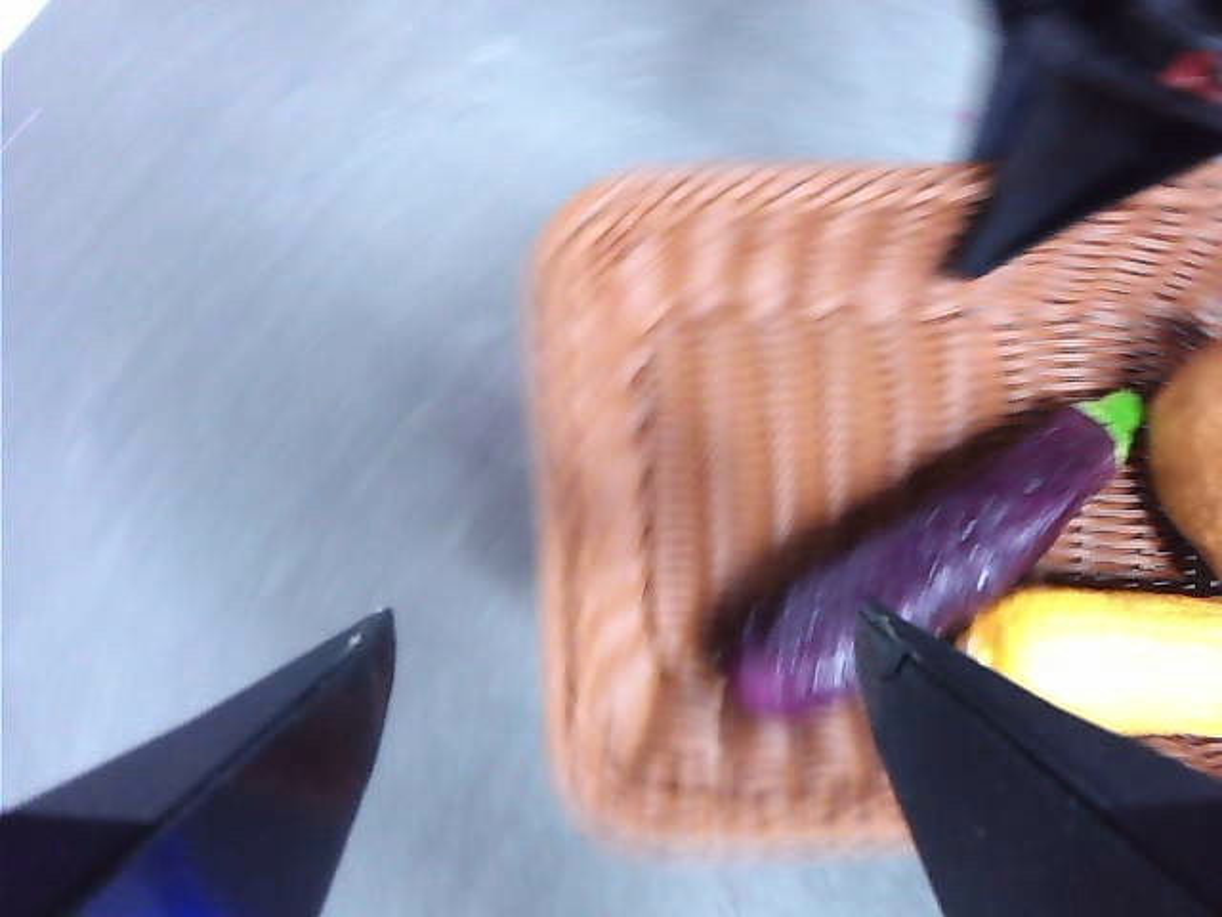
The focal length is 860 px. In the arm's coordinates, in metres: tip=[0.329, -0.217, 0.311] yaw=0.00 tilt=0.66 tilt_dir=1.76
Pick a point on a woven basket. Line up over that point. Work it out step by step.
Woven basket: at (753, 449)
Going straight down, the gripper lands at: (718, 692)
Error right in the picture ~ 0.022 m
Error up in the picture ~ 0.081 m
Picture right, in the arm's axes = (cos(yaw), sin(yaw)) = (cos(0.00), sin(0.00)) = (1.000, 0.000)
Picture up, in the arm's axes = (-sin(yaw), cos(yaw)) = (0.000, 1.000)
Move = error right * picture right + error up * picture up = 0.022 * (1.000, 0.000) + 0.081 * (0.000, 1.000) = (0.022, 0.081) m
Goal = tip + move = (0.329, -0.217) + (0.022, 0.081) = (0.351, -0.136) m
Length of the move = sqrt(0.022**2 + 0.081**2) = 0.084 m
Lined up already (within 0.02 m)? 0.084 >= 0.02, so no
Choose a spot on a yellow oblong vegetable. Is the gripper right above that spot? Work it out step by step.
Yellow oblong vegetable: at (1127, 660)
Going straight down, the gripper lands at: (718, 692)
Error right in the picture ~ 0.138 m
Error up in the picture ~ 0.006 m
Picture right, in the arm's axes = (cos(yaw), sin(yaw)) = (cos(0.00), sin(0.00)) = (1.000, 0.000)
Picture up, in the arm's axes = (-sin(yaw), cos(yaw)) = (0.000, 1.000)
Move = error right * picture right + error up * picture up = 0.138 * (1.000, 0.000) + 0.006 * (0.000, 1.000) = (0.138, 0.006) m
Goal = tip + move = (0.329, -0.217) + (0.138, 0.006) = (0.467, -0.211) m
Length of the move = sqrt(0.138**2 + 0.006**2) = 0.138 m
Lined up (within 0.02 m)? 0.138 >= 0.02, so no
